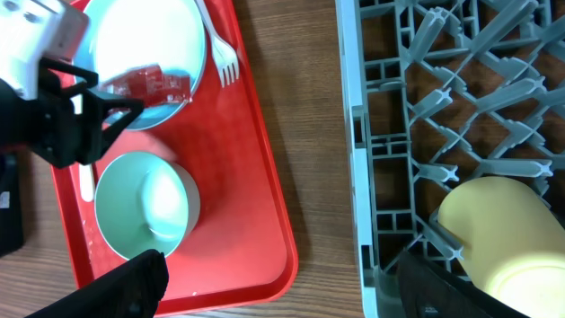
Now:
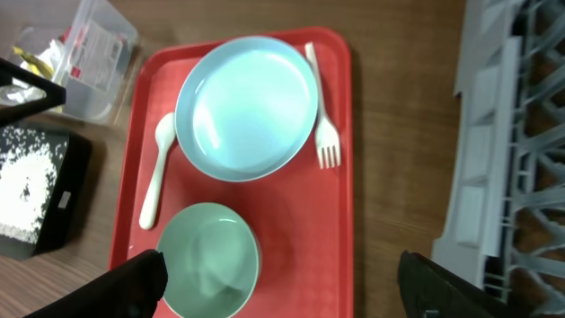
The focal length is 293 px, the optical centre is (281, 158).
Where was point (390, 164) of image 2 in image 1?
[289, 64]
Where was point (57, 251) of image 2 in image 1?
[19, 249]
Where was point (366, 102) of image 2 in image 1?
[253, 9]
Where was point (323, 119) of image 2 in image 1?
[215, 39]
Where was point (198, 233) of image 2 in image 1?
[136, 187]
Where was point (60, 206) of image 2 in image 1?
[2, 206]
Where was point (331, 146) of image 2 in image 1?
[230, 65]
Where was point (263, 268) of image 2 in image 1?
[203, 199]
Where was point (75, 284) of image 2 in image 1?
[51, 272]
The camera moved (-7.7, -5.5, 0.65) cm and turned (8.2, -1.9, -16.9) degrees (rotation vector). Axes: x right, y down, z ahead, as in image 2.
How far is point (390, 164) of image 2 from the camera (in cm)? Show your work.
Match in image 1: (289, 64)
Lens distortion: small
Corrected for the turn = (289, 64) rotated by (-8.2, 1.9, 16.9) degrees = (318, 115)
Shift in x = 318 - 390 = -72 px
Pixels from centre = 318 - 281 = 37 px
Depth = (focal length * move right - pixels from centre * move ahead) / shift = (293 * (-7.7) - 37 * 0.65) / (-72) = (-2256.1 - 24.05) / (-72) = -2280.15 / (-72) = 31.7 cm
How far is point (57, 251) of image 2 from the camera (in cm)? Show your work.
Match in image 1: (19, 249)
Lens distortion: small
Corrected for the turn = (19, 249) rotated by (-8.2, 1.9, 16.9) degrees = (6, 212)
Shift in x = 6 - 57 = -51 px
Pixels from centre = 6 - 281 = -275 px
Depth = (focal length * move right - pixels from centre * move ahead) / shift = (293 * (-7.7) - (-275) * 0.65) / (-51) = (-2256.1 - (-178.75)) / (-51) = -2077.35 / (-51) = 40.7 cm
